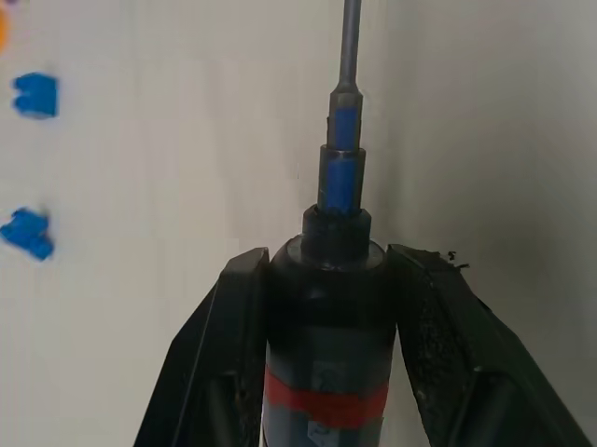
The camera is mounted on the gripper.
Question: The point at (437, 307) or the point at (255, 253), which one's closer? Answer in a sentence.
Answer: Pretty sure it's the point at (437, 307).

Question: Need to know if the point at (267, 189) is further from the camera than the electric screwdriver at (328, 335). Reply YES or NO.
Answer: YES.

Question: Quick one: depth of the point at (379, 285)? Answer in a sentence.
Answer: Its depth is about 0.082 meters.

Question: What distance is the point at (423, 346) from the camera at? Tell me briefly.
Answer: Around 0.072 meters.

